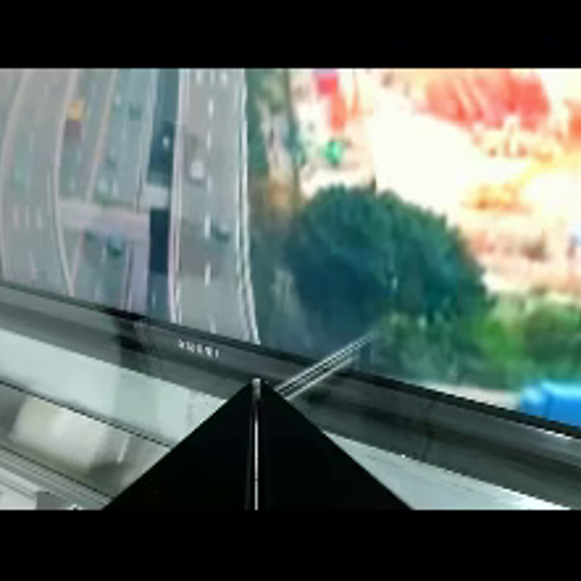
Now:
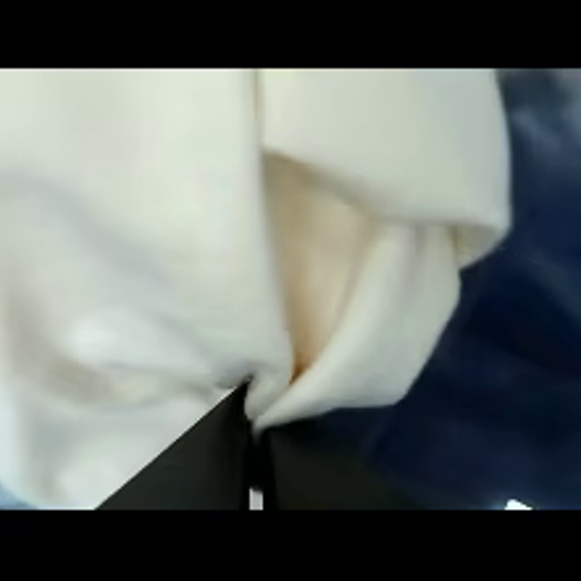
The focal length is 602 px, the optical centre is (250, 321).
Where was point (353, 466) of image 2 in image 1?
on the gripper
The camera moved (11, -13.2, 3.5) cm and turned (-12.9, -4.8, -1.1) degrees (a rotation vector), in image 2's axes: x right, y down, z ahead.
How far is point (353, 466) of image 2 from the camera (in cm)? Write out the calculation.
Match in image 1: it moves with the camera, so can't triangulate
Depth ≈ 13.8 cm
